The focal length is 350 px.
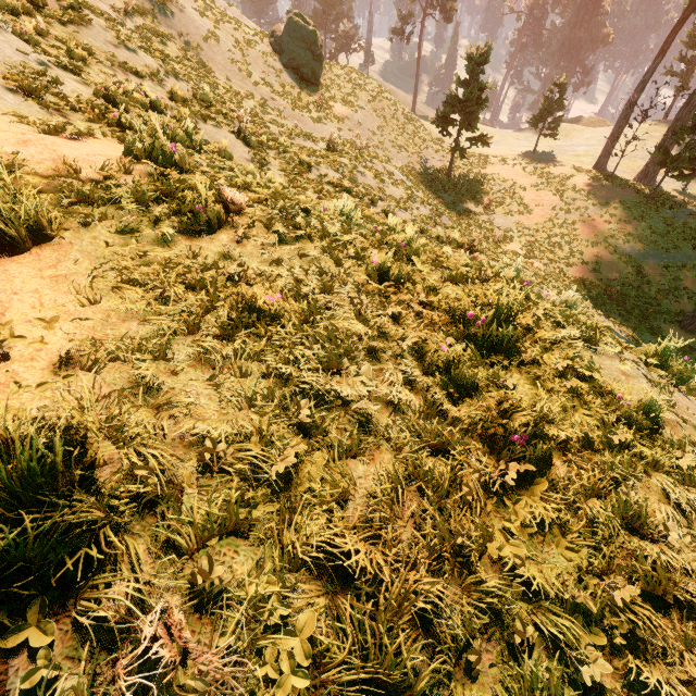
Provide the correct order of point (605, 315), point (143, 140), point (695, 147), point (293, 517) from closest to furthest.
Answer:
point (293, 517) < point (143, 140) < point (605, 315) < point (695, 147)

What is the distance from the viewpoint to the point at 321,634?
135 centimetres

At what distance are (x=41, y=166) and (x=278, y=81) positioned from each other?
83.6 ft

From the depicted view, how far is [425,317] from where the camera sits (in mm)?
3236

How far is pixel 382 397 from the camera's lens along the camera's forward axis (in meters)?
2.31

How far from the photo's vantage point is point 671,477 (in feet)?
8.02

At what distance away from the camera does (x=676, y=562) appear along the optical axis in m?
2.00

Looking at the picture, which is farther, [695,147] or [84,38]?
[695,147]

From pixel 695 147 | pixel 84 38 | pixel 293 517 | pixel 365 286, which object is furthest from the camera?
pixel 695 147

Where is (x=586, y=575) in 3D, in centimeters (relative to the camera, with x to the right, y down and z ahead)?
(128, 123, 187)

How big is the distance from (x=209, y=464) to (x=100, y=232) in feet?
7.71

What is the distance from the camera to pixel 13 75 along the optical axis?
539cm

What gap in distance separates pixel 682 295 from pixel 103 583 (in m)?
29.1

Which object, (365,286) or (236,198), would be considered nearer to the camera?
(365,286)

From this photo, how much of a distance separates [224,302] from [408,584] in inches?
80.6

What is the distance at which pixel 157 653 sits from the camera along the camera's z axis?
1163mm

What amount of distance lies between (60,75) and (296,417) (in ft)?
29.7

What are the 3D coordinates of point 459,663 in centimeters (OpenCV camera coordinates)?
(47, 134, 147)

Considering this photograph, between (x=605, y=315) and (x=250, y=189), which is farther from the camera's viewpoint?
(x=605, y=315)

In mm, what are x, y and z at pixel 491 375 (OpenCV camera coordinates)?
(1120, 217, 2725)

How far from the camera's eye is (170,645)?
1.15 metres

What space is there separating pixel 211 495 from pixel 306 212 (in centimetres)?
369

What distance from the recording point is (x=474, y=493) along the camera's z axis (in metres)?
1.97
